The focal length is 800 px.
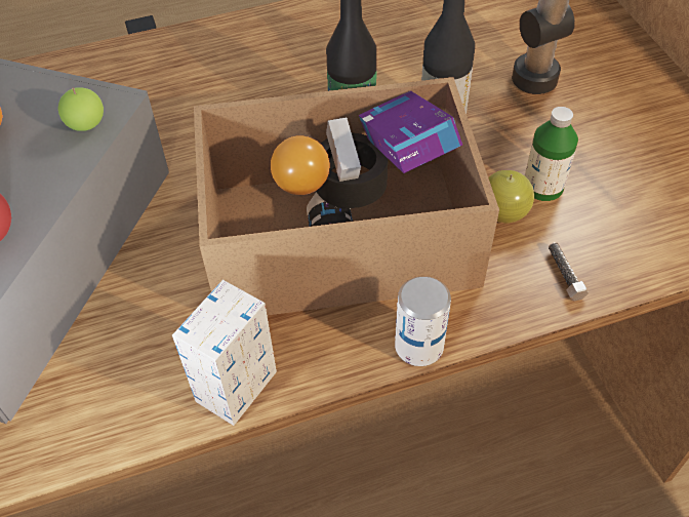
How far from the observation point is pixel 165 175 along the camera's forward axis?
4.254 feet

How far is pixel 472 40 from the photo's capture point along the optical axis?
1.18 m

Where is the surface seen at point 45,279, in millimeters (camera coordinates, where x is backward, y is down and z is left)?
(-1037, 27, 387)

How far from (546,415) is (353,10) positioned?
125.8 centimetres

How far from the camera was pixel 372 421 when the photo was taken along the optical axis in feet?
6.61

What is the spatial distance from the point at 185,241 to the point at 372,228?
34.5 centimetres

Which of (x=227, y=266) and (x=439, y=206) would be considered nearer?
(x=227, y=266)

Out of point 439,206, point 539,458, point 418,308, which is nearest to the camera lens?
point 418,308

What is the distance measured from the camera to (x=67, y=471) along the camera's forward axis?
997 millimetres

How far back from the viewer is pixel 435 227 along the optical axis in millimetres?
1030

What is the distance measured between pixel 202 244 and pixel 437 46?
463mm

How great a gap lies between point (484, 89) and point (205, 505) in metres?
1.15

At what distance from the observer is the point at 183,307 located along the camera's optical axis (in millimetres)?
1144

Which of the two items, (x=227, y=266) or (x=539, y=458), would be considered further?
(x=539, y=458)

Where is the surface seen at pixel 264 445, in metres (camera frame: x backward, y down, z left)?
(-1.979, 0.462, 0.198)

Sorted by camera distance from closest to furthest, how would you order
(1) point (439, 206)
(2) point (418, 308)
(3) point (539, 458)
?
(2) point (418, 308) → (1) point (439, 206) → (3) point (539, 458)

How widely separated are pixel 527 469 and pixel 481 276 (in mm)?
963

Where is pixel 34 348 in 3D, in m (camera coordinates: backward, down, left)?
(-1.051, 0.118, 0.407)

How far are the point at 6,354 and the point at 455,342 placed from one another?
1.910ft

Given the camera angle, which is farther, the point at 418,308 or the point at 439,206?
the point at 439,206

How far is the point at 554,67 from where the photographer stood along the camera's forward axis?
1394 millimetres

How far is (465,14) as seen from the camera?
154.6 cm

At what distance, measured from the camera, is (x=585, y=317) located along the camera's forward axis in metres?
1.12
